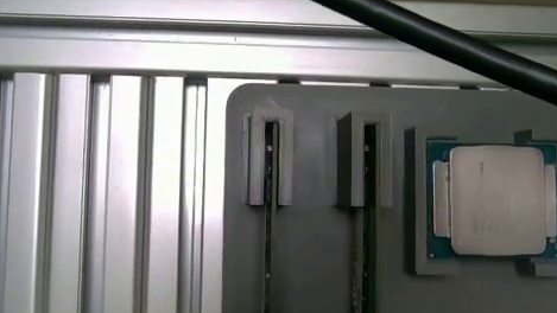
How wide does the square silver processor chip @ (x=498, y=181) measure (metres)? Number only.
0.038
